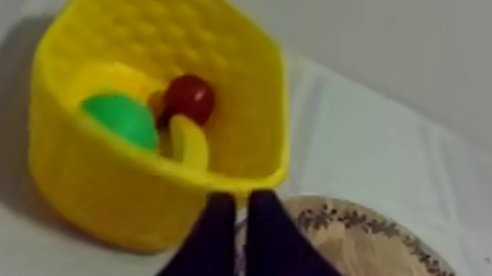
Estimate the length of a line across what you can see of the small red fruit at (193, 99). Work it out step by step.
Actual size ≈ 4.7 cm
Edges: (163, 101), (215, 98)
Size in the image = √((215 - 163)² + (101 - 98)²) = 52 px
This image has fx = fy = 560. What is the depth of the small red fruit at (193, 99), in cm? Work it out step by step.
Distance = focal length · actual size / size in the image = 560 · 4.7 / 52 = 50.6 cm
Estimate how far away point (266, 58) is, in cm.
48.9
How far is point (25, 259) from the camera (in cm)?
33.9
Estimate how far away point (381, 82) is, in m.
0.73
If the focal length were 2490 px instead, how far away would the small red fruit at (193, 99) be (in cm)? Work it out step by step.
Distance = focal length · actual size / size in the image = 2490 · 4.7 / 52 = 225.1 cm
